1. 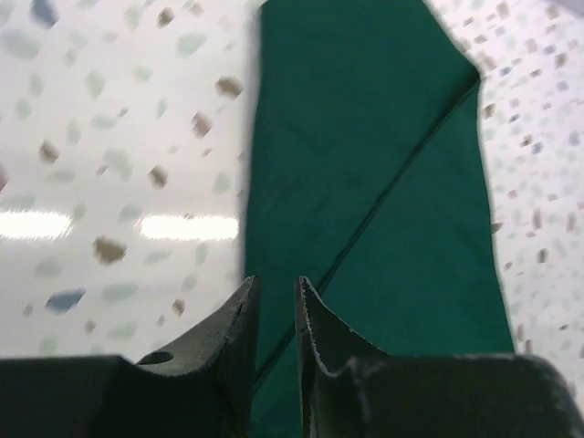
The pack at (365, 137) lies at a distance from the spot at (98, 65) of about 21.5 centimetres.
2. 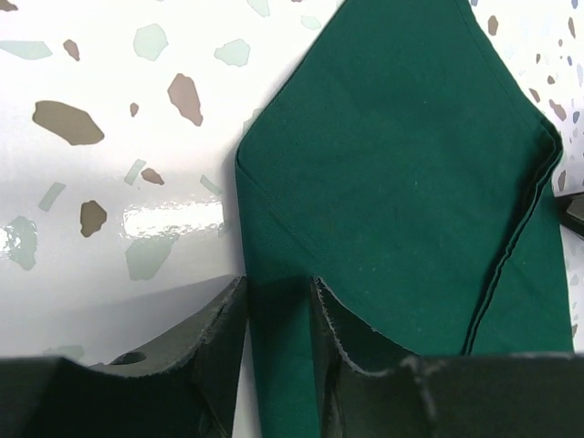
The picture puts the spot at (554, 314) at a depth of 28.3 centimetres.
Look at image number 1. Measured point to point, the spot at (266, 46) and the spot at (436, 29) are 20.1 centimetres apart.
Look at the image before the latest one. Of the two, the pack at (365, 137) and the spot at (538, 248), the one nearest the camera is the pack at (365, 137).
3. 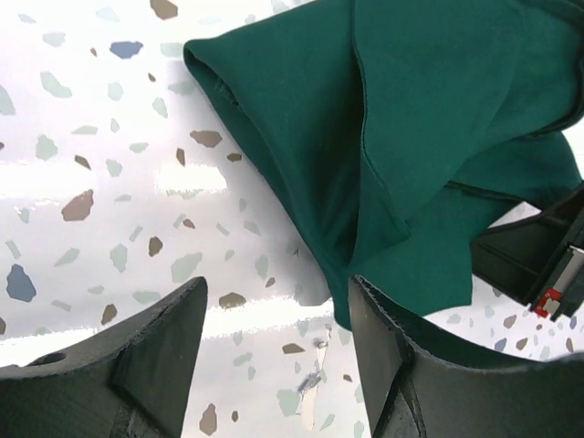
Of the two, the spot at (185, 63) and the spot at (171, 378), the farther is the spot at (185, 63).
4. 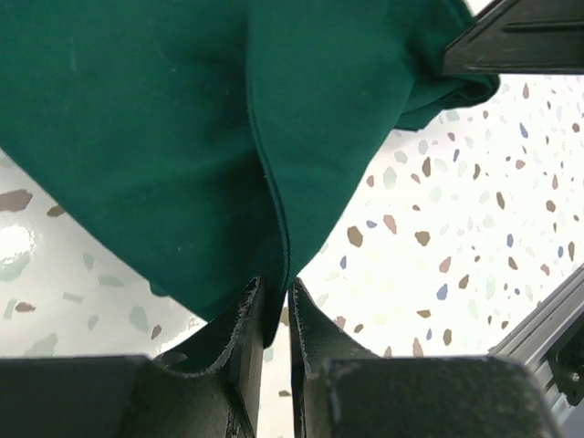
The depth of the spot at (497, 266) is 37.9 centimetres.
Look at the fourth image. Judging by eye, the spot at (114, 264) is 21.5 centimetres from the camera.
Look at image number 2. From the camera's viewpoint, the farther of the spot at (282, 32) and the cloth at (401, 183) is the cloth at (401, 183).
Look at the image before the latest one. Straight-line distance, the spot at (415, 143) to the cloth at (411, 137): 0.5 centimetres.
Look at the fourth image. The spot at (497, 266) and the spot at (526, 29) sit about 25.9 centimetres from each other.
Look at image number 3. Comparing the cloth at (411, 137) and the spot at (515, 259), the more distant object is the spot at (515, 259).
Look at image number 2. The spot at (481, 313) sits 23.6 centimetres from the camera.
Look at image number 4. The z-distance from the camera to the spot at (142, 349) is 21.7 centimetres.
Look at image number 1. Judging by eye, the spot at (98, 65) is 23.4 centimetres from the camera.
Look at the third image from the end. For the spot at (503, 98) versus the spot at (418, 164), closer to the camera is the spot at (418, 164).
